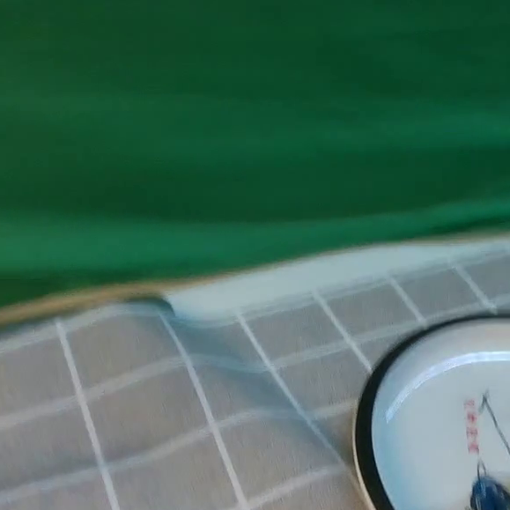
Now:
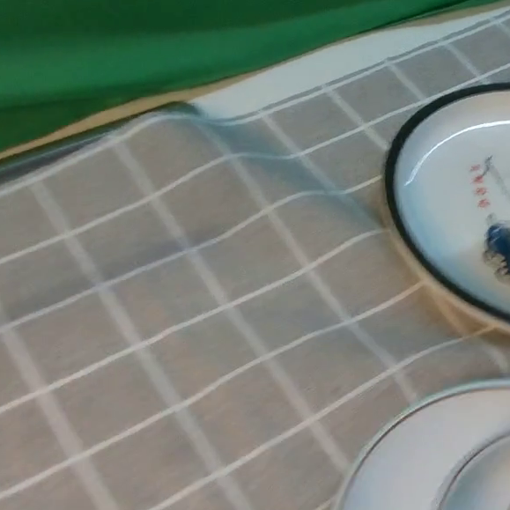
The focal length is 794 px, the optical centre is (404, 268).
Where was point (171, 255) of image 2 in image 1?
[78, 472]
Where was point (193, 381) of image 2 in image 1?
out of view
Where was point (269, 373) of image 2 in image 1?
out of view
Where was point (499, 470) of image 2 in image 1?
out of view
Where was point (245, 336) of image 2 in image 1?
out of view
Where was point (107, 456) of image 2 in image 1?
out of view
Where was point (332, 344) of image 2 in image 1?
out of view
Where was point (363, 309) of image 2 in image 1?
out of view
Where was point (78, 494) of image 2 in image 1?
out of view
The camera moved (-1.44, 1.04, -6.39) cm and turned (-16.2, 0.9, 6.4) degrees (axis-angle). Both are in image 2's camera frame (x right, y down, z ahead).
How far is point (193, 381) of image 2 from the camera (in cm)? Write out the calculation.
In image 1: out of view, so can't triangulate
Depth ≈ 36.9 cm
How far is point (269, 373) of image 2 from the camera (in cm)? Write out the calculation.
In image 1: out of view, so can't triangulate
Depth ≈ 37.5 cm
